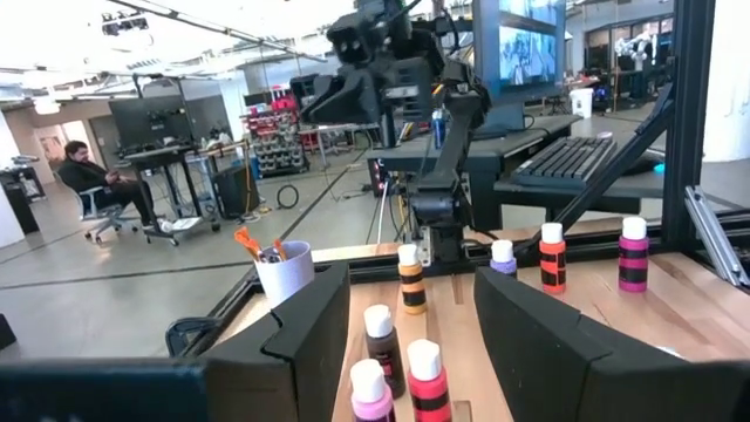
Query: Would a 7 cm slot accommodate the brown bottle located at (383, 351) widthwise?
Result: yes
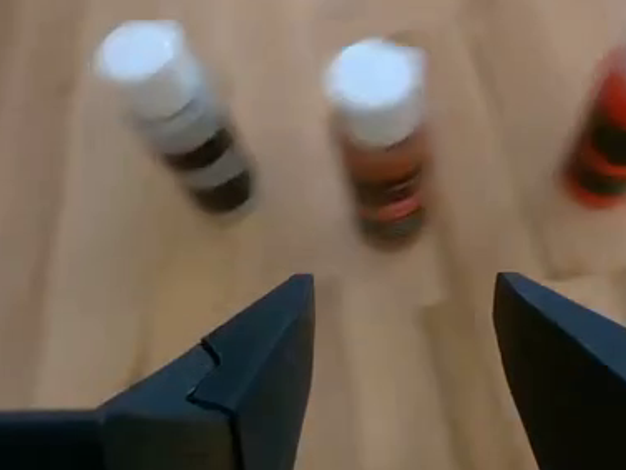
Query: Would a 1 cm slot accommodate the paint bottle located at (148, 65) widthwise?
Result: no
